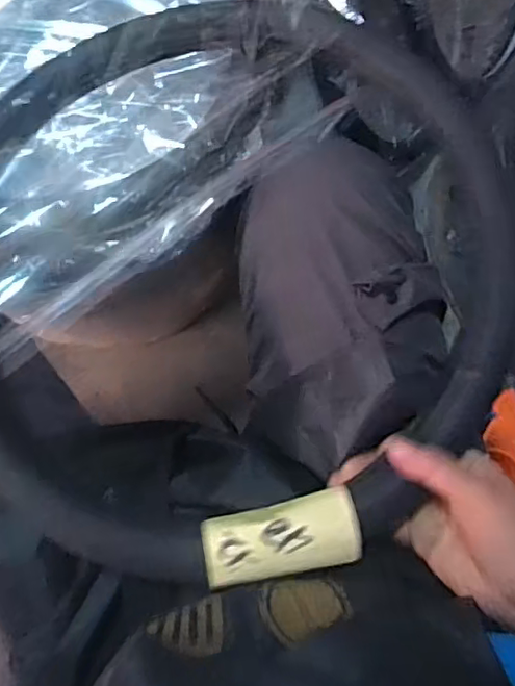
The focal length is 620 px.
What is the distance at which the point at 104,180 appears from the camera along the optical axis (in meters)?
0.466

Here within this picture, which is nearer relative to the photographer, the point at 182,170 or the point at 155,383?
the point at 182,170

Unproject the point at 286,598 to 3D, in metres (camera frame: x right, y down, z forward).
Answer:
(0.015, 0.145, 0.377)

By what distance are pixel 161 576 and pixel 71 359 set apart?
469 mm

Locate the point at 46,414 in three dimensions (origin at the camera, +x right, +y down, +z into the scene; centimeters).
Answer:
(-15.6, 5.1, 45.3)

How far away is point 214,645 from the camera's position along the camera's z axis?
1.114 ft

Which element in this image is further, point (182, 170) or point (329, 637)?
point (182, 170)

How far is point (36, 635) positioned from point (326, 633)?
190 millimetres

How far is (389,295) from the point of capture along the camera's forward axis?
43.3cm

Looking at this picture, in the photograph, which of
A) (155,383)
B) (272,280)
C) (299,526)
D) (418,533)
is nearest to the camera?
(299,526)

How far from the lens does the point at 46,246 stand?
1.463 feet

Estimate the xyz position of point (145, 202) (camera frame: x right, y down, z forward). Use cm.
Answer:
(-8.9, -11.1, 47.6)

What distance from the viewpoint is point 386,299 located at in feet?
1.411

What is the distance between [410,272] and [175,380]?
50.1 cm

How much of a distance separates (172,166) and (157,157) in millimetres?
13

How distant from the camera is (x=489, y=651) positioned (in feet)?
0.994

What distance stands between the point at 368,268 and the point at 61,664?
0.319 m

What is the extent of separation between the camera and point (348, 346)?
42.9cm

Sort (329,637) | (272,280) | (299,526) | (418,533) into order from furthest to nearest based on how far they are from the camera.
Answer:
(272,280)
(418,533)
(299,526)
(329,637)

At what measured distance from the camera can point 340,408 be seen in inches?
16.73

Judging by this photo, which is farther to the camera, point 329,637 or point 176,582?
point 176,582

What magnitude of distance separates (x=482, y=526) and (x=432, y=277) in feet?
0.547

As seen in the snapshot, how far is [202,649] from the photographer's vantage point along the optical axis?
334 millimetres
